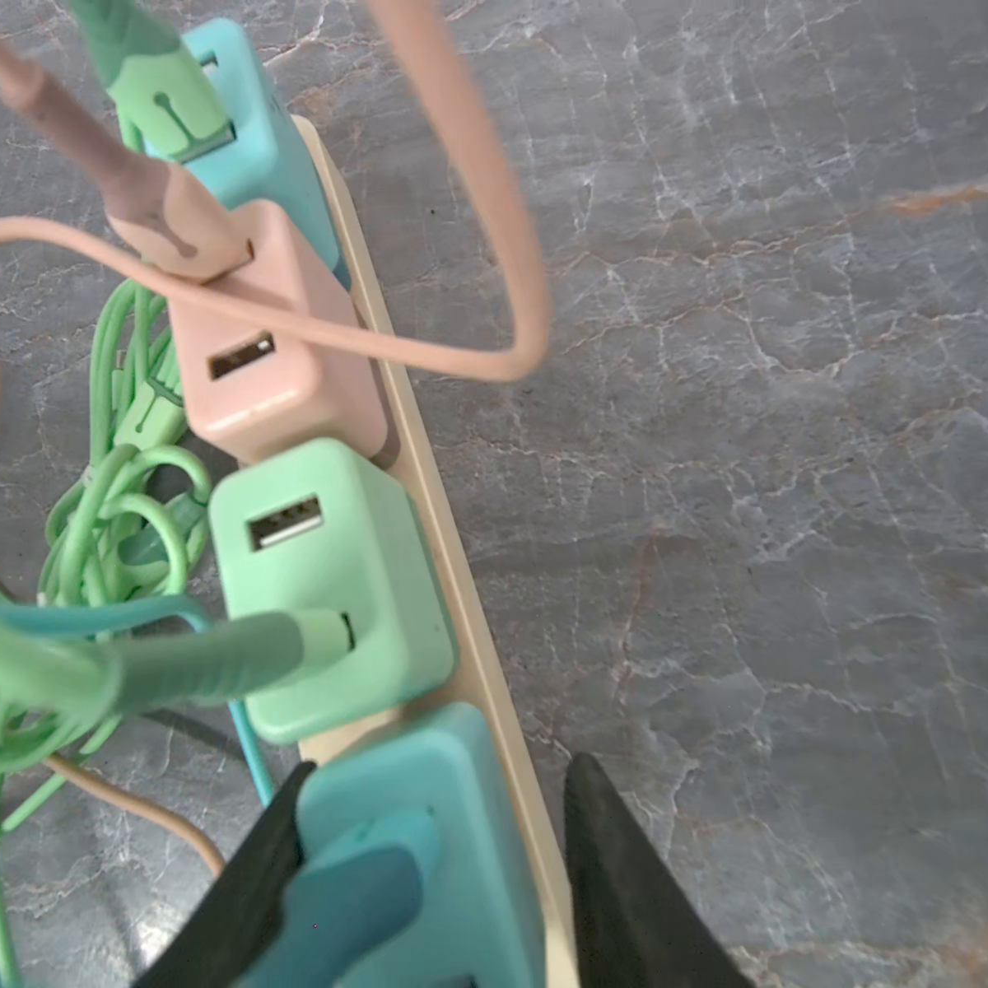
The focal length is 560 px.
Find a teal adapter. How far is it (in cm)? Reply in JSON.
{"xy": [317, 529], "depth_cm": 9.6}
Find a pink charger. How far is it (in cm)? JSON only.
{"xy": [272, 393], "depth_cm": 10.1}
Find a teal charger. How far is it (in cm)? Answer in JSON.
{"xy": [262, 166], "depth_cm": 11.7}
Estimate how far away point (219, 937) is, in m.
0.06
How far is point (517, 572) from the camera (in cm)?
15.1
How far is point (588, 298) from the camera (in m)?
0.16
